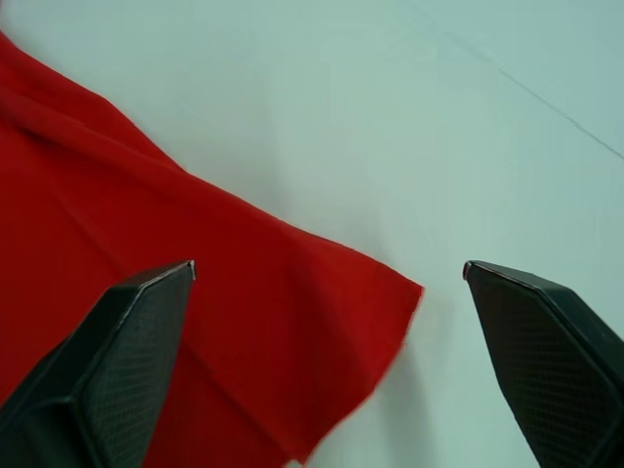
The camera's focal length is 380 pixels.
how far is it the point at (16,148) to the point at (525,404)
Give it in inches. Answer: Roughly 8 inches.
depth of the point at (517,400)
Give it in inches. Answer: Roughly 3 inches.
Pick the farther one: the point at (127,399) or the point at (16,148). Answer: The point at (16,148).
Of the point at (296,182) and the point at (142,354), which one is farther from the camera? Answer: The point at (296,182).
So which is further, the point at (380,201) or the point at (525,404)? Answer: The point at (380,201).
